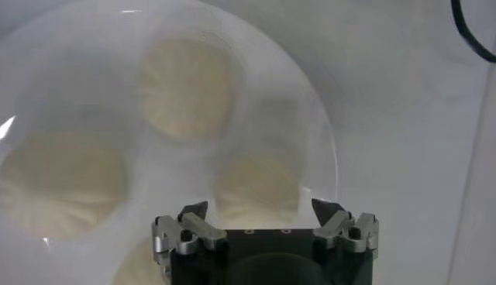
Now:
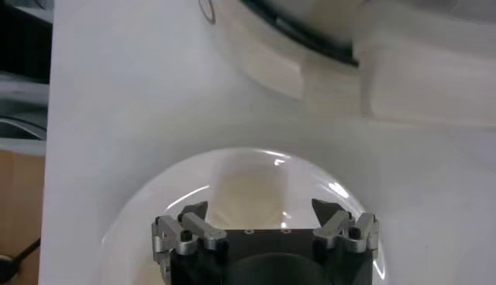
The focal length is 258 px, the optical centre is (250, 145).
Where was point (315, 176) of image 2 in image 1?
[267, 59]
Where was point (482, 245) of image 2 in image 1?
[421, 170]
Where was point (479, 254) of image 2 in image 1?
[417, 179]
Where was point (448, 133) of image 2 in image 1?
[409, 50]
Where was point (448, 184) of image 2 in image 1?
[401, 104]
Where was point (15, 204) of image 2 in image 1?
out of view
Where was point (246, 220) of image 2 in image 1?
[178, 104]
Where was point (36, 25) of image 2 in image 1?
out of view
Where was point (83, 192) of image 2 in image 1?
out of view
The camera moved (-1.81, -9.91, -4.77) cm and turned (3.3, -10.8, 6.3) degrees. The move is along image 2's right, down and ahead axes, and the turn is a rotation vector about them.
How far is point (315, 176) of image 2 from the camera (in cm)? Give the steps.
In image 1: (267, 59)
Lens distortion: small
Corrected for the turn = (267, 59) rotated by (-3.3, 10.8, -6.3) degrees = (307, 69)
Disparity in y = 69 - 176 = -107 px
Pixels from centre = 69 - 145 = -76 px
Depth = (focal length · move down - pixels from centre · move ahead) / disparity = (258 · (-9.91) - (-76) · (-4.77)) / (-107) = (-2556.78 - 362.52) / (-107) = -2919.3 / (-107) = 27.3 cm
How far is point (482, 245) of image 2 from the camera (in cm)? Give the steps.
In image 1: (421, 170)
Lens distortion: small
Corrected for the turn = (421, 170) rotated by (-3.3, 10.8, -6.3) degrees = (506, 165)
Disparity in y = 165 - 245 = -80 px
Pixels from centre = 165 - 145 = 20 px
Depth = (focal length · move down - pixels from centre · move ahead) / disparity = (258 · (-9.91) - 20 · (-4.77)) / (-80) = (-2556.78 - (-95.4)) / (-80) = -2461.38 / (-80) = 30.8 cm
